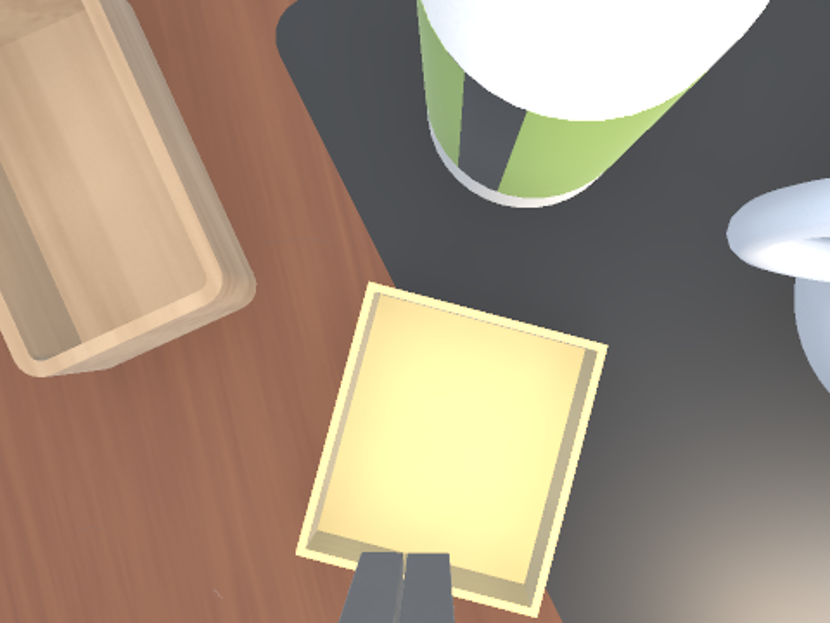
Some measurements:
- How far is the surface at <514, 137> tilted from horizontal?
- approximately 90 degrees
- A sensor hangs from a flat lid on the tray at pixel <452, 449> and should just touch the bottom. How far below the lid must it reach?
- approximately 1.6 cm
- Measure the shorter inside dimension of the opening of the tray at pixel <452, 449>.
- approximately 5.6 cm
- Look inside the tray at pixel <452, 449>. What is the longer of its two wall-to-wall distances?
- approximately 6.4 cm
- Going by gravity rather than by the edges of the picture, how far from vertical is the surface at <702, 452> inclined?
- approximately 90 degrees
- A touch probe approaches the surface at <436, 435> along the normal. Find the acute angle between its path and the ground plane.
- approximately 90 degrees
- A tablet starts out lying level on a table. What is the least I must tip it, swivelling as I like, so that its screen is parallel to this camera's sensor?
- approximately 3 degrees
